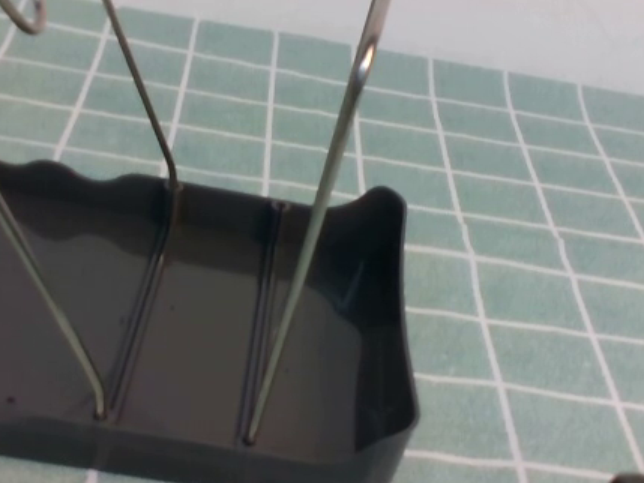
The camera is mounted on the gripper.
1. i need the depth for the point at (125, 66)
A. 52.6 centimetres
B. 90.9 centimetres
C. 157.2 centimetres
A
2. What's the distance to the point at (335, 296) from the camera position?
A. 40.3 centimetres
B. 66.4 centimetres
A
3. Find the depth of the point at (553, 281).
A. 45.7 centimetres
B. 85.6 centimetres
A
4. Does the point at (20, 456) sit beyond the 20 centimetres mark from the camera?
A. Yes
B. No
A
